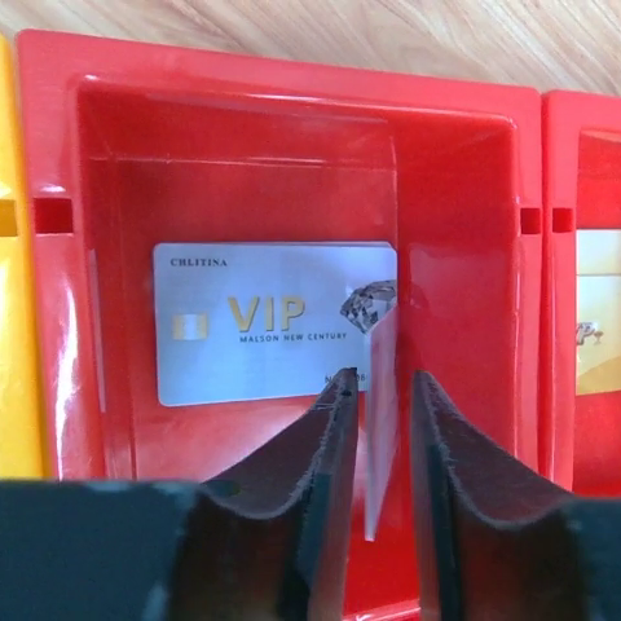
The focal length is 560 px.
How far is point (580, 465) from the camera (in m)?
0.261
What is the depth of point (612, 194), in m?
0.252
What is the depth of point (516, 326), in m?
0.152
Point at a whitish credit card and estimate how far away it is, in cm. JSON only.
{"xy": [258, 337], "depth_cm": 19.6}
